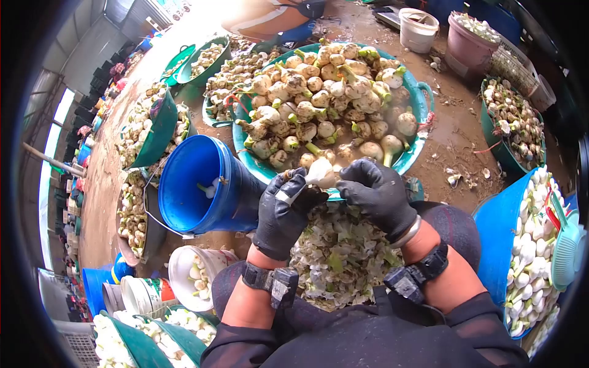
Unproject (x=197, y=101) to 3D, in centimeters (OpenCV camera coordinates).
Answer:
(-89.4, -68.2, 128.4)

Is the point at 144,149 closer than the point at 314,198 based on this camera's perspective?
No

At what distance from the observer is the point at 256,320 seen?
0.774ft

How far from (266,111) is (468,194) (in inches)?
36.18

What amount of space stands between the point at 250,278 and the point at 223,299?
0.120 metres

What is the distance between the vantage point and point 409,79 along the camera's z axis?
1.423ft

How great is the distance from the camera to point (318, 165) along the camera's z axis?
0.287 metres

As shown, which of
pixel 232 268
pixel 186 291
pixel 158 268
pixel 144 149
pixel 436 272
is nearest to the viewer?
pixel 436 272

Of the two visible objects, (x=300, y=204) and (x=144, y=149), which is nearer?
(x=300, y=204)

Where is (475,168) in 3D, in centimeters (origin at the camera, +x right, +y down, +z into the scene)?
(89.0, -7.3, 68.3)

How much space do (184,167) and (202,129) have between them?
2.001ft

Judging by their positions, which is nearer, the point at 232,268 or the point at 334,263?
the point at 232,268

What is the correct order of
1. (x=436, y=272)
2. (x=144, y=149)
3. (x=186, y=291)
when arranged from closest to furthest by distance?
(x=436, y=272) < (x=186, y=291) < (x=144, y=149)

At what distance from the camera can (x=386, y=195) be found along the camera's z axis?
0.217 meters

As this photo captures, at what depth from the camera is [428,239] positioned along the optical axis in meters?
0.199

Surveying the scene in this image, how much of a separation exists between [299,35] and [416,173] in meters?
1.014

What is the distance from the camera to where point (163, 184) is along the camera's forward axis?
548 mm

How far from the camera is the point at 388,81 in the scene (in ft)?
1.371

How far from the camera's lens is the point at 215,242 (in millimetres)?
846

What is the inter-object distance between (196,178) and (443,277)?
0.846m

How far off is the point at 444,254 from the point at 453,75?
4.633 feet

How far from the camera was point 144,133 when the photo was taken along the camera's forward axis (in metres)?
0.639

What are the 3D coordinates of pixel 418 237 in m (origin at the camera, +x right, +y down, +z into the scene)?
(0.144, 0.069, 0.202)
